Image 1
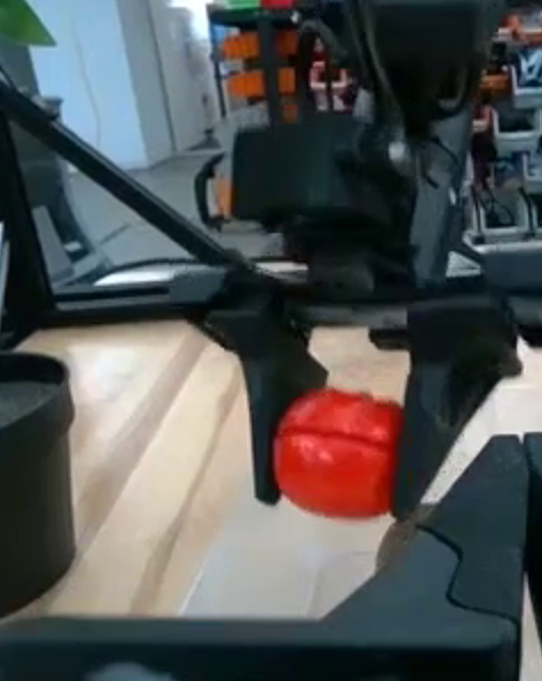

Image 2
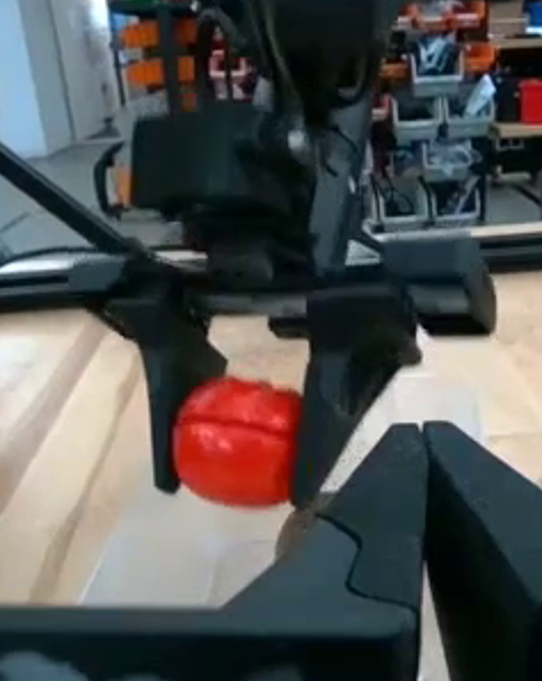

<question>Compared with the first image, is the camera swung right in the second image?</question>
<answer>yes</answer>
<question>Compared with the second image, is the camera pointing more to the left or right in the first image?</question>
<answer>left</answer>
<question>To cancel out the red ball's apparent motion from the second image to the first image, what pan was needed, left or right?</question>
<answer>right</answer>
